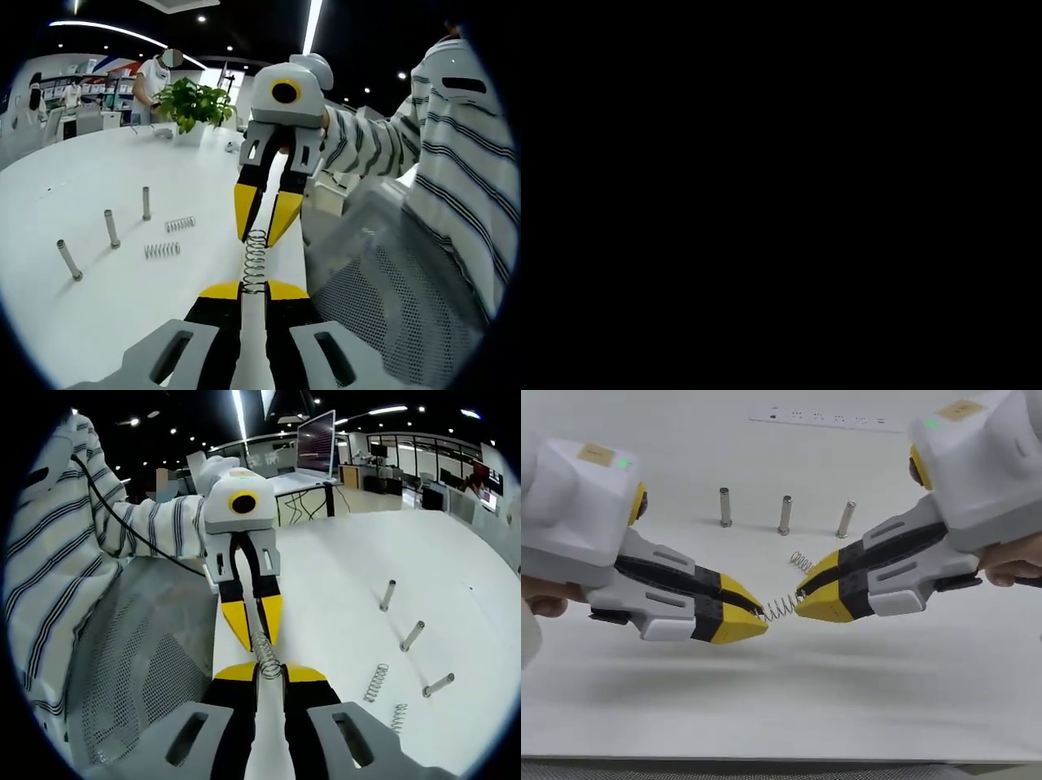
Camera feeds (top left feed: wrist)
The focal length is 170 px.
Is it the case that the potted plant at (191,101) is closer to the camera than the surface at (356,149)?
Nope.

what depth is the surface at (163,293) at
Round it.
16cm.

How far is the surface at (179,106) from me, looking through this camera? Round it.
61cm.

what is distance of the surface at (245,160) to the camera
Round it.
16cm.

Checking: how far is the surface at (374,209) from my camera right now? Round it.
23cm.

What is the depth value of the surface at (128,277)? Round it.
15cm.

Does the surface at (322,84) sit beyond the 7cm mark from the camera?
Yep.

